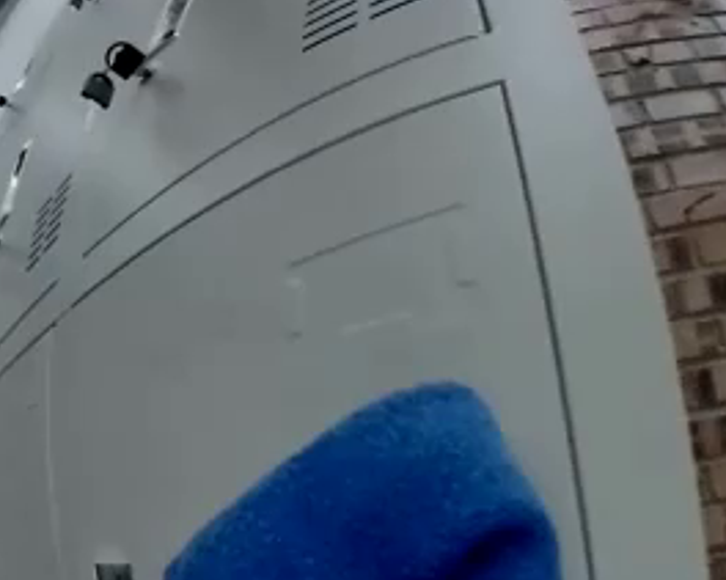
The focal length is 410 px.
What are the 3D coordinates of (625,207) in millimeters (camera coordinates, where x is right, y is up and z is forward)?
(73, 28, 108)

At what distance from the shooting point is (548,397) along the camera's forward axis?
0.103m

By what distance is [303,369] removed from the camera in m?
0.148

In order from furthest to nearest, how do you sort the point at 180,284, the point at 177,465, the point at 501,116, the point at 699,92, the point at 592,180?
the point at 699,92 > the point at 180,284 > the point at 177,465 > the point at 501,116 > the point at 592,180

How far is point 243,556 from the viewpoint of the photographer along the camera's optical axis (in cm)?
8.6

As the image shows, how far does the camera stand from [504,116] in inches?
5.60

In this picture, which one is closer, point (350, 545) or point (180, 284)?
point (350, 545)

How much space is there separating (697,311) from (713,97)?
0.370m

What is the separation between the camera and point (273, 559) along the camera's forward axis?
0.278 ft

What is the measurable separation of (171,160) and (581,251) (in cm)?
22.4

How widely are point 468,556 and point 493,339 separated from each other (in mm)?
63

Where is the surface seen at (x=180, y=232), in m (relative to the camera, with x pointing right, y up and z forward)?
(-0.089, 0.030, 0.216)

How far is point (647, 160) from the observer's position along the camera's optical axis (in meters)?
0.531

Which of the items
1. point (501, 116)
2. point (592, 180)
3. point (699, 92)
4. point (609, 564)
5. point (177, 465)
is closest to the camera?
point (609, 564)

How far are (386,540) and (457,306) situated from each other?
7.2cm

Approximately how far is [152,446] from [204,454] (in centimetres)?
3.8

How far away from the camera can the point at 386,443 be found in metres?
0.092

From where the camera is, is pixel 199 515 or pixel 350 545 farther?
pixel 199 515

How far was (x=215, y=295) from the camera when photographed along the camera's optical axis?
18.5 centimetres

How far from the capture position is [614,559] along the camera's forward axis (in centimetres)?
7.8

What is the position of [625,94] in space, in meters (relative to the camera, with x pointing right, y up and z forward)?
(0.383, 0.341, 0.588)

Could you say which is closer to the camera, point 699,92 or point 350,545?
point 350,545

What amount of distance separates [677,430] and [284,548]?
103 mm
